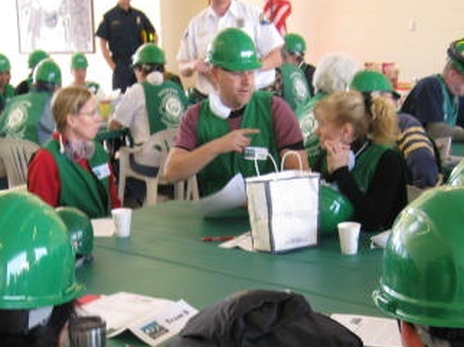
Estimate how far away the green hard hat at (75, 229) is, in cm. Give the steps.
Edges: (66, 206), (88, 259)
Actual size ≈ 21.6 cm
Apparent size = sqrt((88 - 66)^2 + (259 - 206)^2) = 57 px
Focal length ≈ 850 px
Distance from the camera = focal length * actual size / apparent size = 850 * 21.6 / 57 = 322.1 cm
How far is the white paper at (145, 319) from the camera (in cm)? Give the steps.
Edges: (81, 300), (194, 316)
Actual size ≈ 35.4 cm
Apparent size = sqrt((194 - 81)^2 + (316 - 300)^2) = 114 px
Distance from the camera = focal length * actual size / apparent size = 850 * 35.4 / 114 = 263.9 cm
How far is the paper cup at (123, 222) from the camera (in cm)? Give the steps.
Edges: (121, 207), (121, 238)
Actual size ≈ 13.4 cm
Apparent size = 238 - 207 = 31 px
Distance from the camera = focal length * actual size / apparent size = 850 * 13.4 / 31 = 367.4 cm
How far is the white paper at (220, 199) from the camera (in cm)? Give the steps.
Edges: (202, 215), (245, 186)
Actual size ≈ 23.7 cm
Apparent size = sqrt((245 - 202)^2 + (215 - 186)^2) = 52 px
Distance from the camera = focal length * actual size / apparent size = 850 * 23.7 / 52 = 387.4 cm
